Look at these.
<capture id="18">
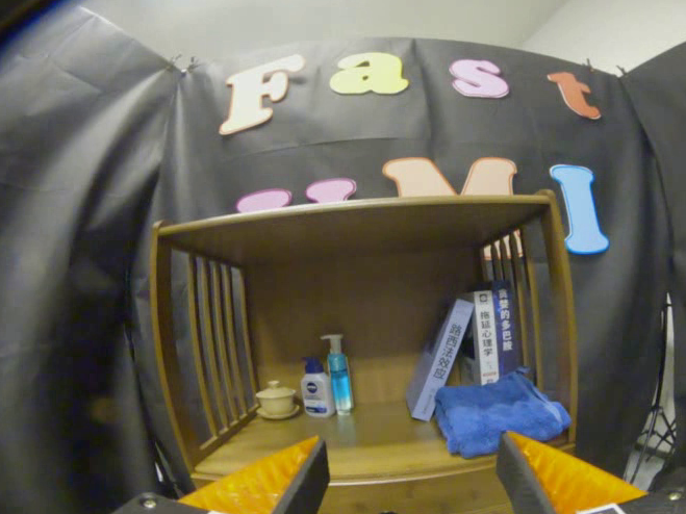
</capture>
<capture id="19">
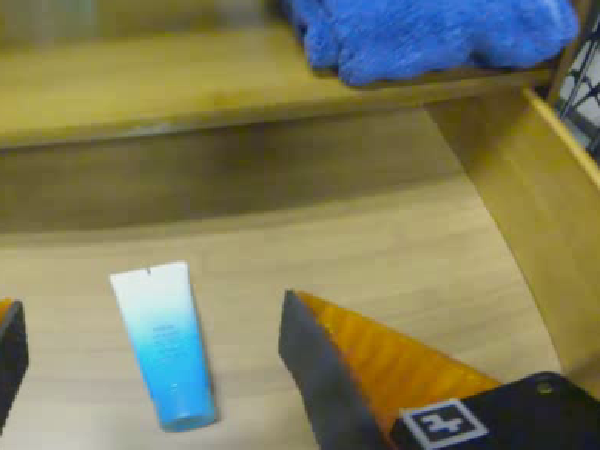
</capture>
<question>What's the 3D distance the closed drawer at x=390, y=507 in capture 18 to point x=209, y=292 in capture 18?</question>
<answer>about 494mm</answer>
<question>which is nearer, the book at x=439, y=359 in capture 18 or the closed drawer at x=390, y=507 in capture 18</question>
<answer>the closed drawer</answer>
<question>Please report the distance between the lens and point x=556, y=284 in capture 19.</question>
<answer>about 311mm</answer>
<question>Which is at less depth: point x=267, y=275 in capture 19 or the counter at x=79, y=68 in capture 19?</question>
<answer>the counter at x=79, y=68 in capture 19</answer>
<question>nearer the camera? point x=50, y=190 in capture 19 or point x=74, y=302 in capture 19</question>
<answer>point x=74, y=302 in capture 19</answer>
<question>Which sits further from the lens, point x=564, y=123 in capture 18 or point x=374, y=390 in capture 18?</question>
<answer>point x=564, y=123 in capture 18</answer>
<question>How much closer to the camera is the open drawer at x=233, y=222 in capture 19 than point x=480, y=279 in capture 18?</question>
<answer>394mm</answer>
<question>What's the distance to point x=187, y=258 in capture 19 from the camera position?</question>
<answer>about 329mm</answer>
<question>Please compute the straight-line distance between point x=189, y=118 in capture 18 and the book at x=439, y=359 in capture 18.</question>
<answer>about 1077mm</answer>
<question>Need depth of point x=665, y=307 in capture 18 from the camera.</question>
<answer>about 769mm</answer>
